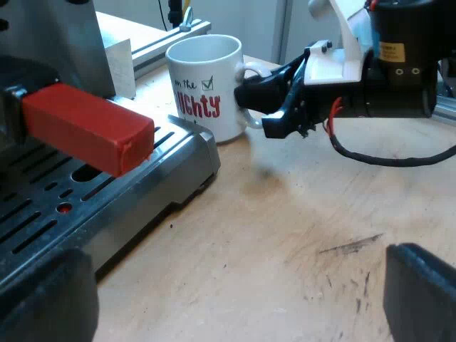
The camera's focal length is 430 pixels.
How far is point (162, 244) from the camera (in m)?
0.365
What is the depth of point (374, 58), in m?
0.349
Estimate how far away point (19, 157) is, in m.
0.350
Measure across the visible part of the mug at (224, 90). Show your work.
Physical size ≈ 11.9 cm
Edges: (212, 35), (234, 137)
Size in pixels = sqrt((234 - 212)^2 + (137 - 35)^2) = 104 px
